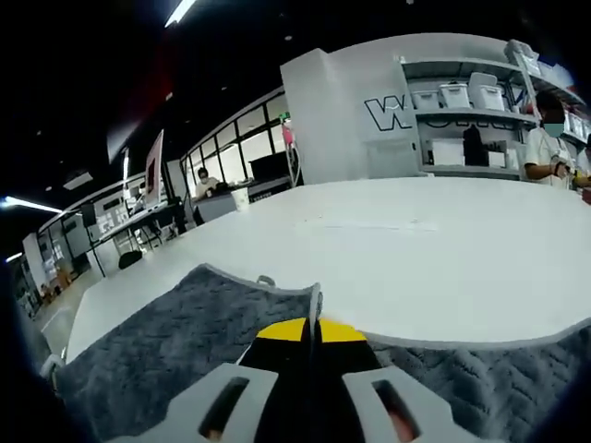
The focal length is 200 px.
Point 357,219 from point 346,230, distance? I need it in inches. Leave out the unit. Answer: 2.3
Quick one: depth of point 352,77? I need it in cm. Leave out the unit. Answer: 198.3
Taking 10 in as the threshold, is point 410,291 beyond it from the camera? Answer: no
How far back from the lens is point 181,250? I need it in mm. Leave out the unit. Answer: 426
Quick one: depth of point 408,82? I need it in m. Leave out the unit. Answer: 1.615
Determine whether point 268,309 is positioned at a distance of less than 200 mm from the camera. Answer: yes
